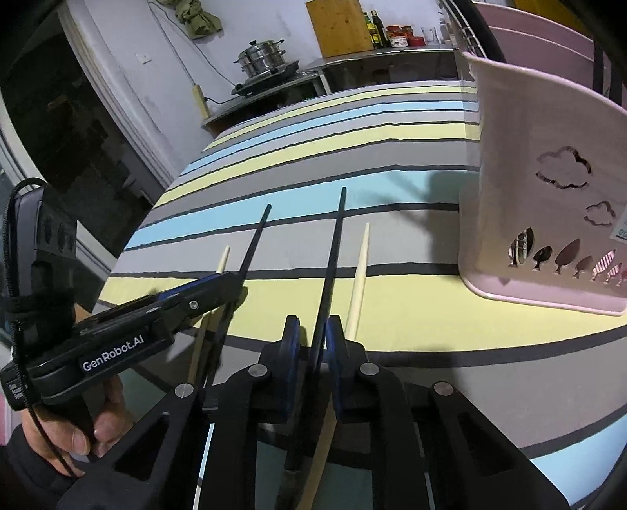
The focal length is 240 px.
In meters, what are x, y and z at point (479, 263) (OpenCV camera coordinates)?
(0.083, 0.000, 0.099)

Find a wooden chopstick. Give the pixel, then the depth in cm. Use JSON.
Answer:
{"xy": [360, 274], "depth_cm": 14.2}

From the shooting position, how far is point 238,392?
6.6 cm

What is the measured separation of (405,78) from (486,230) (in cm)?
148.5

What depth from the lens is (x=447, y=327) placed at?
10.4 cm

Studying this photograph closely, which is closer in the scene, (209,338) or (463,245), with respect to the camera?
(463,245)

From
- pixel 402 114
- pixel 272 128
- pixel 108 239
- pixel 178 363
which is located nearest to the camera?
pixel 178 363

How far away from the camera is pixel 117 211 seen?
247.5cm

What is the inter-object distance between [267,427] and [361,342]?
2.71 inches

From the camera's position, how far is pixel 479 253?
96mm

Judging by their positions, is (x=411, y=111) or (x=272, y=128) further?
(x=272, y=128)

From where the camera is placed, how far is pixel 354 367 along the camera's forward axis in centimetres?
8.2

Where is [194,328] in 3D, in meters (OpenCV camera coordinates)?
(-0.090, 0.050, 0.167)

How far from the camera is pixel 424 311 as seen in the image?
114 mm

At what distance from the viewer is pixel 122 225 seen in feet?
8.376

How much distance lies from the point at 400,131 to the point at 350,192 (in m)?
0.119

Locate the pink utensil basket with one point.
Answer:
[549,195]

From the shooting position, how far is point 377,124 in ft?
0.853

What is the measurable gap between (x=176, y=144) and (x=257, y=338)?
133.8 centimetres
